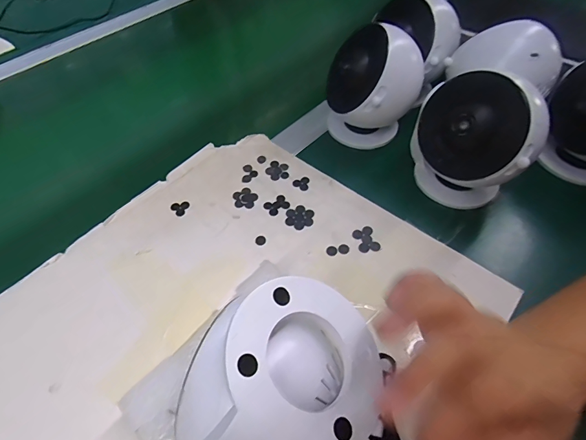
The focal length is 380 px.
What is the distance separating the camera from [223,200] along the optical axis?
40.6cm

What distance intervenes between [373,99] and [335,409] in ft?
0.963

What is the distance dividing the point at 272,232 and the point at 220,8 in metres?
1.229

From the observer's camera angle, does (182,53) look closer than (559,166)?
No

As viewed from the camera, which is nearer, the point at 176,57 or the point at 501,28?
the point at 501,28

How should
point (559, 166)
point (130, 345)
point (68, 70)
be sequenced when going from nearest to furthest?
point (130, 345), point (559, 166), point (68, 70)

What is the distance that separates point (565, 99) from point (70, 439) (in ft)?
1.731

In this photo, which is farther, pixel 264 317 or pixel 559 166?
pixel 559 166

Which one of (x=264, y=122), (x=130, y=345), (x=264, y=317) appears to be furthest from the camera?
(x=264, y=122)

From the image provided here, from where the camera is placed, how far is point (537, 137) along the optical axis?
1.052 feet

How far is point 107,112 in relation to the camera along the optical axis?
1381 millimetres

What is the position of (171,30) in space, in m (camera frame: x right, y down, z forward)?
(-0.438, -0.682, 1.325)

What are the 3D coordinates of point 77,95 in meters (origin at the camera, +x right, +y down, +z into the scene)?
(-0.749, -0.431, 1.281)

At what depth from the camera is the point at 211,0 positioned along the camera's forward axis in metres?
1.290

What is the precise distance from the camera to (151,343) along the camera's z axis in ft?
1.024

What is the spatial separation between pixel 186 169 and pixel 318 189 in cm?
15.1

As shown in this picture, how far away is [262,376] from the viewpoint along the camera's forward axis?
177 mm

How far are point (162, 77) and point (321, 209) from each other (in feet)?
4.149

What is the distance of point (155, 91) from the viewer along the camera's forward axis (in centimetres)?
144.0

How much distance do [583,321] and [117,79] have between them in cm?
149.0

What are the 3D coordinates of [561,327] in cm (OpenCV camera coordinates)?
(17.6, 7.0, 26.0)

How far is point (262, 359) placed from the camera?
182 millimetres

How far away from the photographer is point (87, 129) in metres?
1.335
